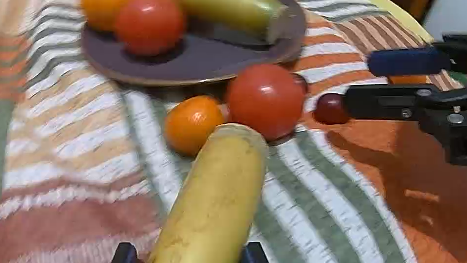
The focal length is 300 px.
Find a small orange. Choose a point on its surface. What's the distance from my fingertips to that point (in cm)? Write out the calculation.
Where the fingertips would meet: at (191, 253), depth ≈ 13.1 cm
Small orange: at (194, 118), depth ≈ 16.0 cm
Ahead = object depth - fingertip depth = 16.0 - 13.1 = 2.9 cm
Right of the fingertips ≈ 0.2 cm
Down from the fingertips ≈ -6.5 cm
Distance = √(ahead² + right² + down²) = √(2.9² + 0.2² + (-6.5)²) = 7.1 cm
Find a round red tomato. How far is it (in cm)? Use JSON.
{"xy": [151, 24], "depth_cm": 18.6}
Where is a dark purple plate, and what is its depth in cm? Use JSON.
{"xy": [210, 53], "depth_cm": 22.0}
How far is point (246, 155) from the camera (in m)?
0.13
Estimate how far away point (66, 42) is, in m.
0.23
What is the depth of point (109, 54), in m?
0.21
